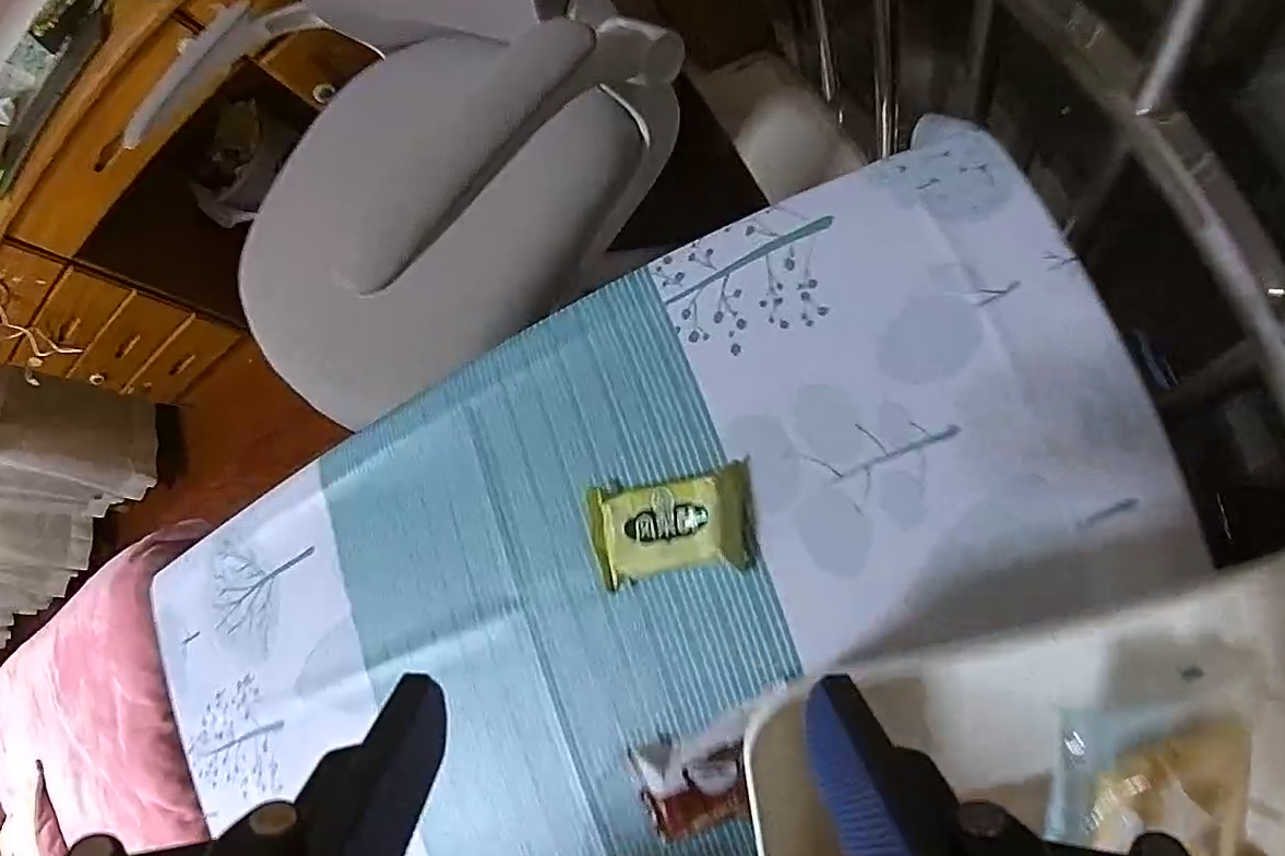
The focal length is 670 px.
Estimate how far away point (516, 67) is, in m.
0.354
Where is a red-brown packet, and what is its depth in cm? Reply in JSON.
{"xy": [689, 785], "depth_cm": 27.8}
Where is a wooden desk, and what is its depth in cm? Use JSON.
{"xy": [110, 119], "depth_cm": 62.3}
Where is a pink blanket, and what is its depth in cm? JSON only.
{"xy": [67, 720], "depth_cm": 71.4}
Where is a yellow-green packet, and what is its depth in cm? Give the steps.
Pixel: (673, 523)
Endpoints: (590, 540), (749, 514)
Size in the image = √((749 - 590)² + (540 - 514)²) = 161 px
Physical size ≈ 7.4 cm
Distance from the camera = focal length · physical size / size in the image = 670 · 7.4 / 161 = 30.8 cm
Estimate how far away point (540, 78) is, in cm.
35.4
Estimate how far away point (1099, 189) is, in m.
0.261
